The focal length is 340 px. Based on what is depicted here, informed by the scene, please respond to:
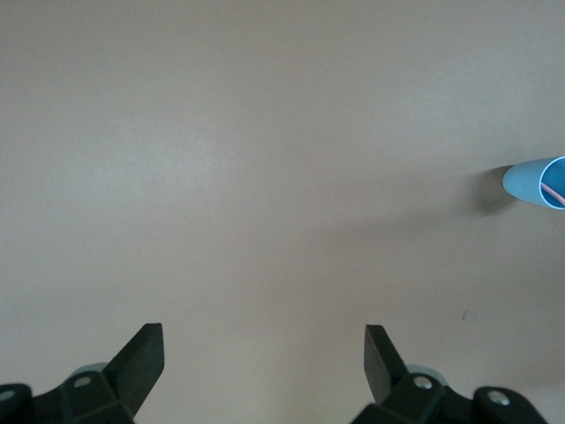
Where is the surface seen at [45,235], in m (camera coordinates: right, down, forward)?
(-0.421, 0.034, 0.596)

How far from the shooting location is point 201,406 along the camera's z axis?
2.102 feet

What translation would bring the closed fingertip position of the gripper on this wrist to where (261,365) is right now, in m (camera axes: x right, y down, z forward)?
(-0.033, 0.214, 0.466)

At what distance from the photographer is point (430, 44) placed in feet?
1.837

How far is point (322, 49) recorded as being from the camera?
1.835 ft

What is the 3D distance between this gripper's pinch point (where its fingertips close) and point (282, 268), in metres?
0.444

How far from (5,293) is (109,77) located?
427 millimetres

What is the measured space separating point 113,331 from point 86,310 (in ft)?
0.199

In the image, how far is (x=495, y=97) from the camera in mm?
572

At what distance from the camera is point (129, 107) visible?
569mm

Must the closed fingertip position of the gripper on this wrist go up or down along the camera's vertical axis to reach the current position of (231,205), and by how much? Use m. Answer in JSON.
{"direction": "up", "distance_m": 0.080}

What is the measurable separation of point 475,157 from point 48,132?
729 millimetres

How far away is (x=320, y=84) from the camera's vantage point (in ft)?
1.859

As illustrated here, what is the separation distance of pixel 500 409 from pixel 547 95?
0.667 metres

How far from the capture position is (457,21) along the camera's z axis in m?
0.556

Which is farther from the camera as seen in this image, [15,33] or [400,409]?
[15,33]

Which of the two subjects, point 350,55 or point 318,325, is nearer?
point 350,55

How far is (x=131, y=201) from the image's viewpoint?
1.934 ft

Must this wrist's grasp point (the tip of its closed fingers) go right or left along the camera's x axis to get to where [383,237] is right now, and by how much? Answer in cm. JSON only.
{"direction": "right", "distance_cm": 18.3}

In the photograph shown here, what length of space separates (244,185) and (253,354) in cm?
30.9

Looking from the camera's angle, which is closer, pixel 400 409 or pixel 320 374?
pixel 400 409

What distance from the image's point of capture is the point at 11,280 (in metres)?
0.606

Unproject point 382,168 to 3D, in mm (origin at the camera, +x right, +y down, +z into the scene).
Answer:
(167, -81, 585)

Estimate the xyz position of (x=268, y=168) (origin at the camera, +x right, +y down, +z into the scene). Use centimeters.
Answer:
(-2.8, -8.1, 58.4)

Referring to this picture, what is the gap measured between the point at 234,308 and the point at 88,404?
1.760ft
